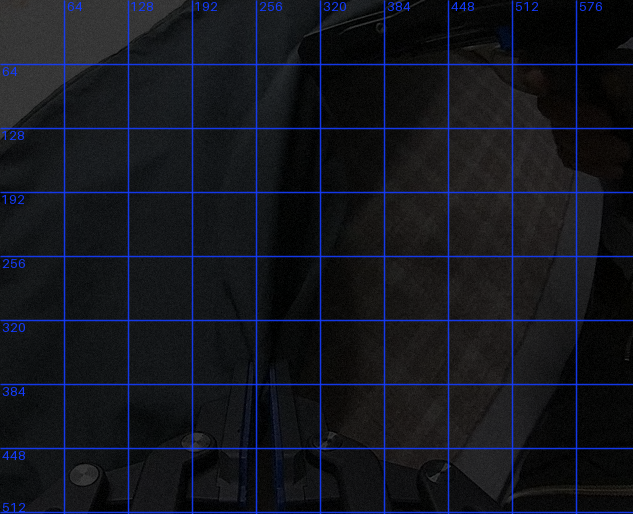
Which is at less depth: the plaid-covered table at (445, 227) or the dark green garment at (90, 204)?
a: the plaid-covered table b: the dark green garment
b

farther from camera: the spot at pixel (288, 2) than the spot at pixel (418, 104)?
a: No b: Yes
a

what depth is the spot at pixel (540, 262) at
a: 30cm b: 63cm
a

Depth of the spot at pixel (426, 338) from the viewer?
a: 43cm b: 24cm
b

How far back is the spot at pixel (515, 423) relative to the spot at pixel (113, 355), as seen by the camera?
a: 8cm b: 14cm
a

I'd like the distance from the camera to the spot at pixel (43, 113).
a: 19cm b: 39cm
a

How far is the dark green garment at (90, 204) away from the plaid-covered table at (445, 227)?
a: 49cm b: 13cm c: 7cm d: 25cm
d

